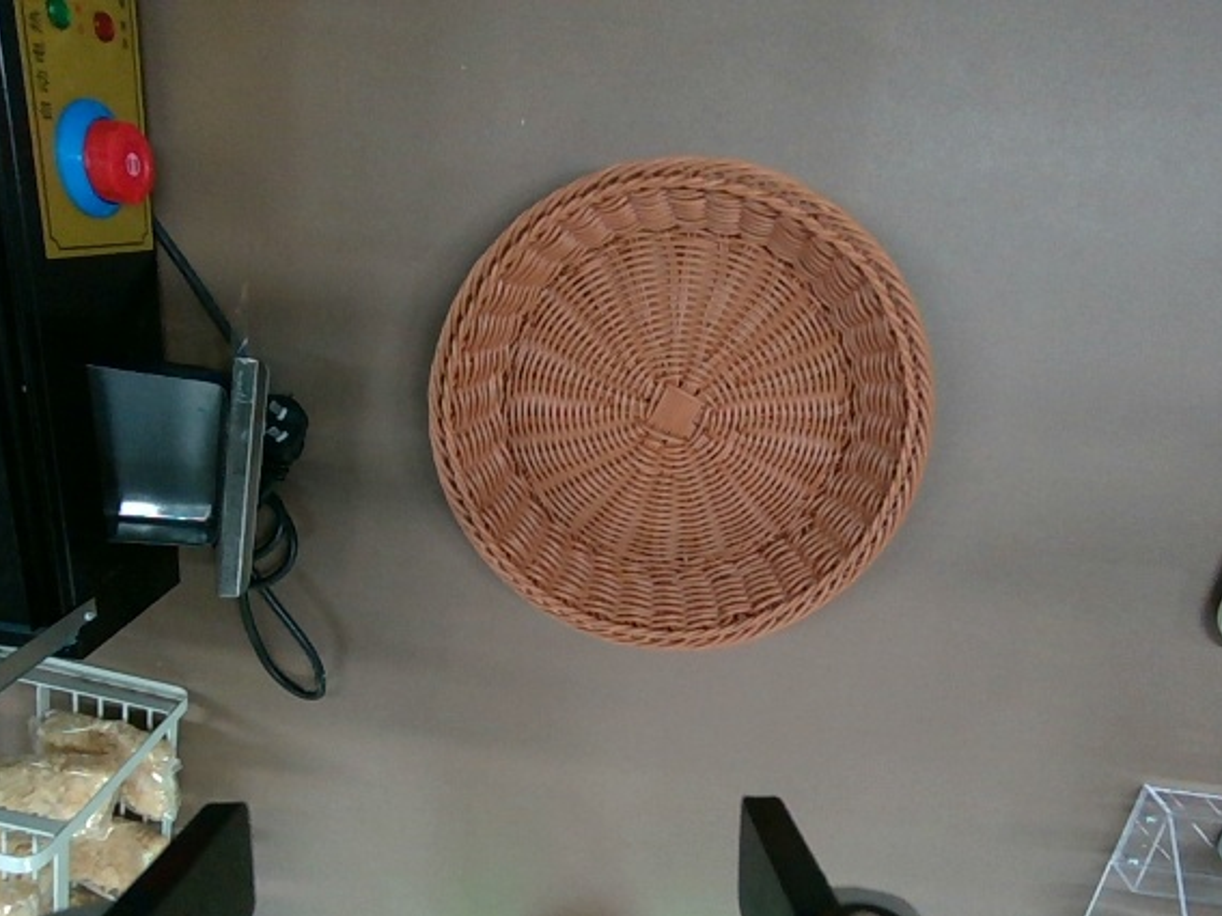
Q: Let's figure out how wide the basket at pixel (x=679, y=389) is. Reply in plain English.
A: Close to 28.9 centimetres.
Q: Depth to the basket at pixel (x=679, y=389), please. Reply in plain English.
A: Somewhere near 51.7 centimetres.
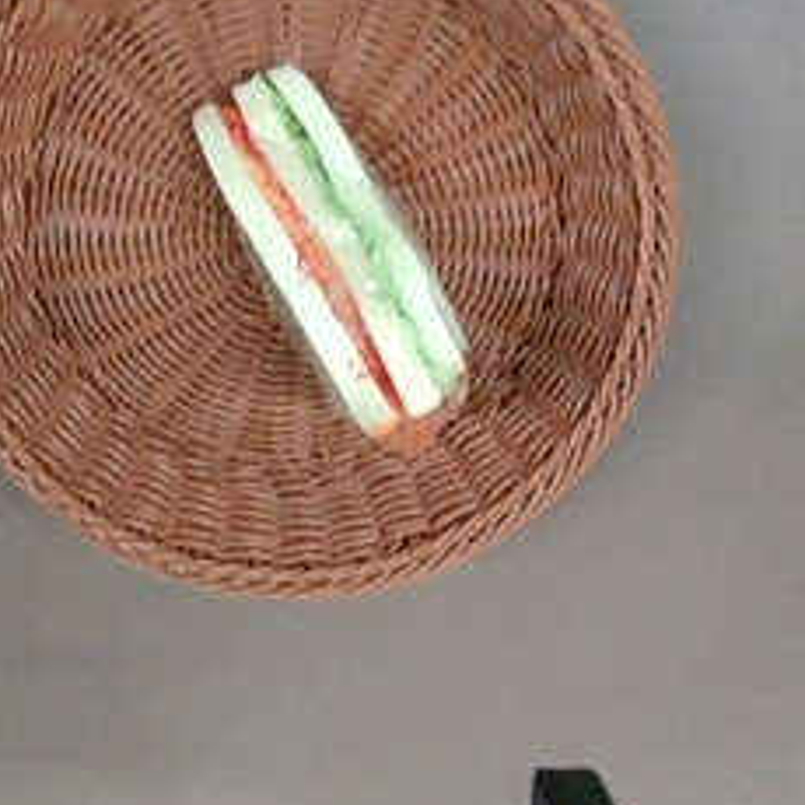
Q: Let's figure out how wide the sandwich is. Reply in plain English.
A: Close to 5.1 centimetres.
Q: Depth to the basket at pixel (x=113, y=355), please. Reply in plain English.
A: Somewhere near 57.3 centimetres.
